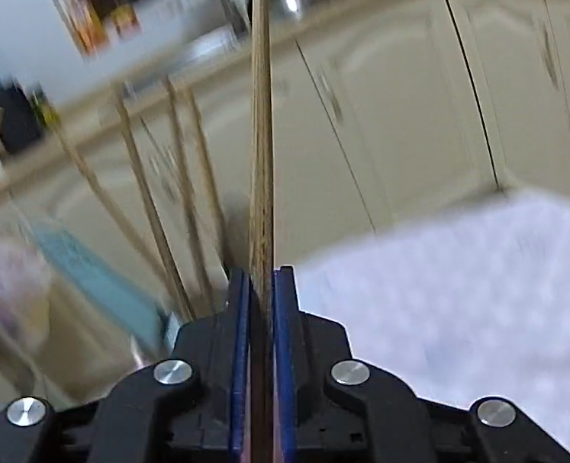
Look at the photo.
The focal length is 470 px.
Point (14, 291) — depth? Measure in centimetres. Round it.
about 110 centimetres
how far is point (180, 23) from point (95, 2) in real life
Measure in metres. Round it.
about 0.35 metres
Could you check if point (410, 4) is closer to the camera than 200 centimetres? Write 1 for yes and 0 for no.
1
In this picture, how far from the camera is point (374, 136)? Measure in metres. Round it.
about 1.25 metres
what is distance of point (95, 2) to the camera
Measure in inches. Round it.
about 59 inches
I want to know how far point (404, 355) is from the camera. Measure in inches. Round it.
about 12 inches
